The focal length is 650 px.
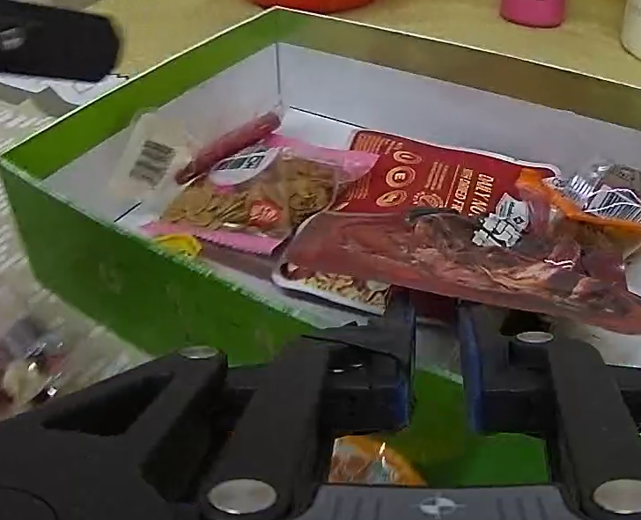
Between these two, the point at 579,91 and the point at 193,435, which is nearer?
the point at 193,435

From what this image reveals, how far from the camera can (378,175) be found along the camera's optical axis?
0.328m

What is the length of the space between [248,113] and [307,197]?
0.114m

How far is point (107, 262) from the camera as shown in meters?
0.234

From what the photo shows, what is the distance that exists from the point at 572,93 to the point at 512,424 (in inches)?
10.39

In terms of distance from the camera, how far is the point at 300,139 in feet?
1.291

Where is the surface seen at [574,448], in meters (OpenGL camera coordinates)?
(0.027, -0.021, -0.066)

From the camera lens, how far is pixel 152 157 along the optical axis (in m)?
0.339

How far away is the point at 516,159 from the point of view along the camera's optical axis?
0.346m

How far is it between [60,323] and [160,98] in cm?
12.8

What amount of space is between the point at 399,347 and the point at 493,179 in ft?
0.803

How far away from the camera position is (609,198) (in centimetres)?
25.9

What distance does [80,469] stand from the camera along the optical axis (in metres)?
0.065

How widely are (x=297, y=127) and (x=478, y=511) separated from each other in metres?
0.363

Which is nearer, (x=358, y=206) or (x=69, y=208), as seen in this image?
(x=69, y=208)

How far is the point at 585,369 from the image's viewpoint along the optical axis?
0.279 ft

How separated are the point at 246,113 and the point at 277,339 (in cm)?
23.4

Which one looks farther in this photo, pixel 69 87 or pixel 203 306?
pixel 69 87

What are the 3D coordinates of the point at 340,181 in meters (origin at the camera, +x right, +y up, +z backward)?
(0.010, 0.038, -0.319)

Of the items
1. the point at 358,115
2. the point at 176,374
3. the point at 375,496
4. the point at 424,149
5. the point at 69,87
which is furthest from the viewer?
the point at 69,87

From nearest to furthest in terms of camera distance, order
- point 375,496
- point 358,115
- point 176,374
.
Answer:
point 375,496
point 176,374
point 358,115

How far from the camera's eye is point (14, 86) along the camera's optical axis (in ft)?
1.563

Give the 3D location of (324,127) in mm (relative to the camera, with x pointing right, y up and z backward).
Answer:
(2, 82, -400)
